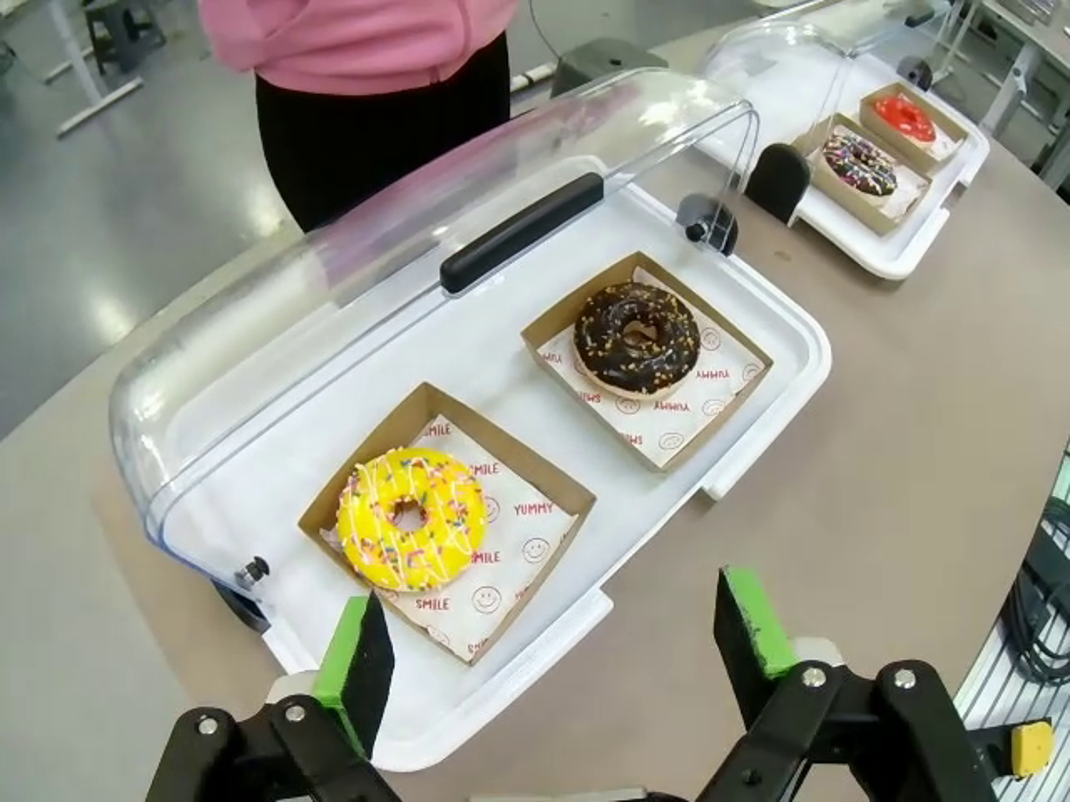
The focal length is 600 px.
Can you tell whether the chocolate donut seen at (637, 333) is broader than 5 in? No.
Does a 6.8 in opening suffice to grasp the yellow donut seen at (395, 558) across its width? Yes.
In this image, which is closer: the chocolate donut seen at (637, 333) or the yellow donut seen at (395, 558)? yellow donut
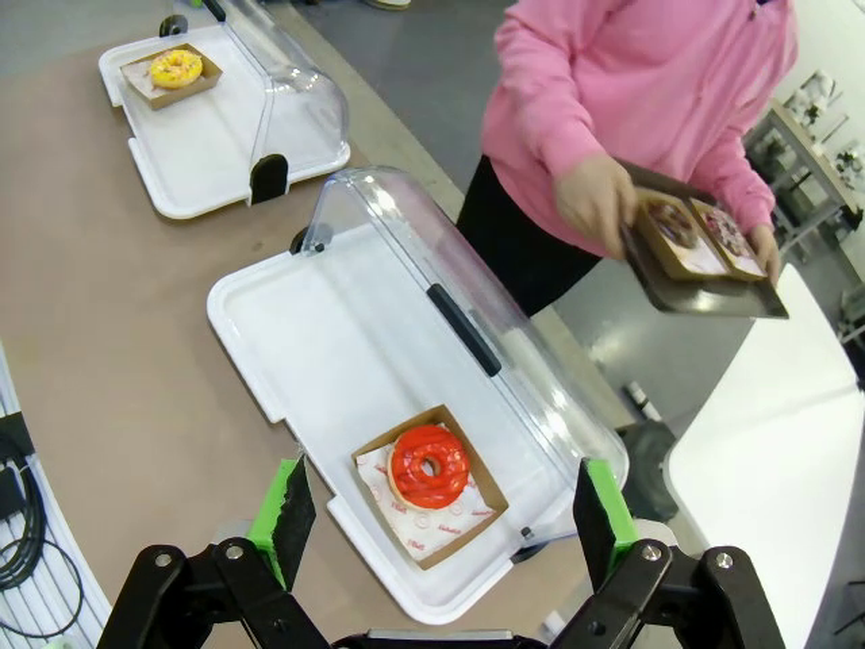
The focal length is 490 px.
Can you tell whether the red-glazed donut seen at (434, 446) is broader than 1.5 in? Yes.
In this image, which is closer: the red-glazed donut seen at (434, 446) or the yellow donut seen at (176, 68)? red-glazed donut
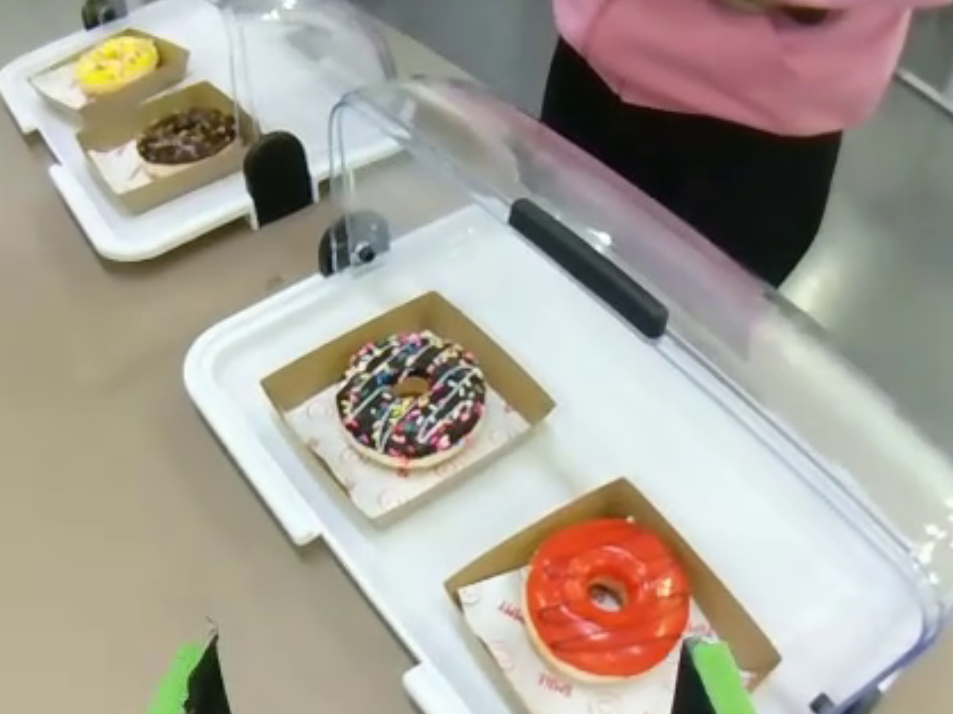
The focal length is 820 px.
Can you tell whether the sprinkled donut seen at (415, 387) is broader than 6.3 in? No.
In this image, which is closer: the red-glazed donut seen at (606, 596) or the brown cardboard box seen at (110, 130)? red-glazed donut
